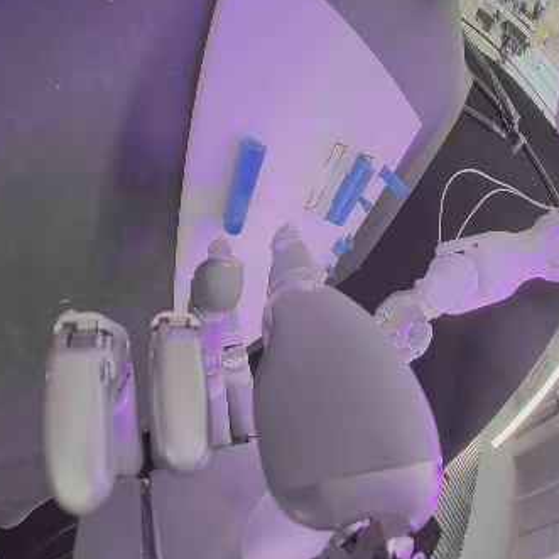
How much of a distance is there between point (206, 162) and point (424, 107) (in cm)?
35.9

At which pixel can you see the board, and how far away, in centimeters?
[309,90], 13.0 centimeters

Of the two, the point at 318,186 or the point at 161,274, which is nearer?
the point at 161,274

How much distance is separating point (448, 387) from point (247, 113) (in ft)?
3.96

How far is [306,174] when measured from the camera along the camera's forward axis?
0.615 ft

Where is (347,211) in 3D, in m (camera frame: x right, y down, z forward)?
(0.071, -0.057, 0.232)

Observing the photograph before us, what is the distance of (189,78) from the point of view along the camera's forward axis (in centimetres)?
8.2

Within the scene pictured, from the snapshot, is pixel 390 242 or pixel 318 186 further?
pixel 390 242

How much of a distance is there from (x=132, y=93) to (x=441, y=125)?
62.9cm

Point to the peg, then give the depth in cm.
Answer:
(244, 183), 12.5 cm

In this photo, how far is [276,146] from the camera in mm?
143

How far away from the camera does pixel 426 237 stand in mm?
683

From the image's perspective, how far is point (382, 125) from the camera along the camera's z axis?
0.23 metres

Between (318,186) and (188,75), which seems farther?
(318,186)

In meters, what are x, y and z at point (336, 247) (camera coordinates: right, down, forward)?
(0.094, -0.043, 0.368)

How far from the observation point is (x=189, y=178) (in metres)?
0.11

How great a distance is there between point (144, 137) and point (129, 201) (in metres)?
0.03

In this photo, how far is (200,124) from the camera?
97mm

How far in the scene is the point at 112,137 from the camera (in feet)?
0.24
